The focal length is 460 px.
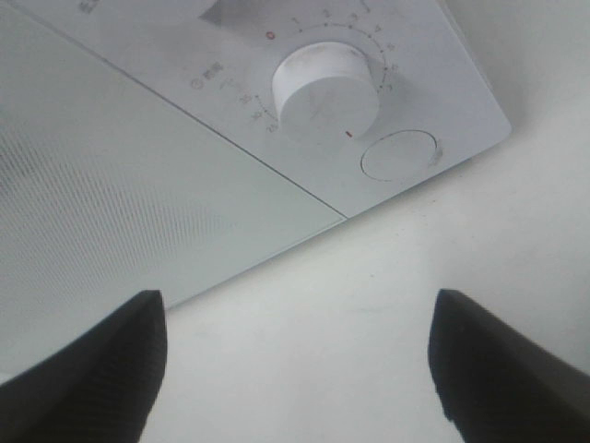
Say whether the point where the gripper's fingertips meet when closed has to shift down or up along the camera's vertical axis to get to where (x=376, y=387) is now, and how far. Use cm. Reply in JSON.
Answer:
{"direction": "down", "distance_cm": 5.9}

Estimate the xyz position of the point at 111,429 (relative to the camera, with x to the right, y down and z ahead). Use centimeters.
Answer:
(-3.5, 4.2, 8.7)

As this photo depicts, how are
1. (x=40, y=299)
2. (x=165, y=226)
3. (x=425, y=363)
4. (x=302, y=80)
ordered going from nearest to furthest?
(x=302, y=80)
(x=425, y=363)
(x=165, y=226)
(x=40, y=299)

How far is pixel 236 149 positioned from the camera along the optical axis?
0.649 feet

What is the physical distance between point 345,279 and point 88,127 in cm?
15.8

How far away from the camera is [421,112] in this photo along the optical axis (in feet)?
0.639

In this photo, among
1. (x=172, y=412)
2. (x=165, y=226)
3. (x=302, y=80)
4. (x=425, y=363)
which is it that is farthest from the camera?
(x=172, y=412)

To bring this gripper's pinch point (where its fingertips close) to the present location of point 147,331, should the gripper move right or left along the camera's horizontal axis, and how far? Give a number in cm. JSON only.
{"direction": "left", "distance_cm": 3.3}

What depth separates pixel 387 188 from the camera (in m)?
0.237

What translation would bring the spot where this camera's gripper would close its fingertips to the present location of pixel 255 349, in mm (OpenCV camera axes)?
(-25, 59, 165)

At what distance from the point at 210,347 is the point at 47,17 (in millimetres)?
230

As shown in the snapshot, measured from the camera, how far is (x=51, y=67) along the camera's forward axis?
0.154 meters

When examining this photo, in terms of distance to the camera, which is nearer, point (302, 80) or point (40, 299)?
point (302, 80)

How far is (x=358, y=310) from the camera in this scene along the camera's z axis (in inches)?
9.93

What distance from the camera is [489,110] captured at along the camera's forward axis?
0.202 meters

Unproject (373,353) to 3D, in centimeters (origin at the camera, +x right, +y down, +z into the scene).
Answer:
(4.0, 7.7, 23.6)

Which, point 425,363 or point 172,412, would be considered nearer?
point 425,363

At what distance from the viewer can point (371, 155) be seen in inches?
8.39

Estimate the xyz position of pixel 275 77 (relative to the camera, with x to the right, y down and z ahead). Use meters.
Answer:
(-0.007, -0.045, 0.166)

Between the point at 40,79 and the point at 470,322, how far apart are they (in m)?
0.152

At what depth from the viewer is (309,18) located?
151mm

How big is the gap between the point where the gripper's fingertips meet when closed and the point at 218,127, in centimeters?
9.5

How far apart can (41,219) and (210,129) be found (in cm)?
9.9

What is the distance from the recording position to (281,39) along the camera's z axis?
15.6 cm

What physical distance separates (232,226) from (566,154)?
16.7cm

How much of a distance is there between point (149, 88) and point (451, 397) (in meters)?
0.136

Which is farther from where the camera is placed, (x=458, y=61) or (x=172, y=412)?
(x=172, y=412)
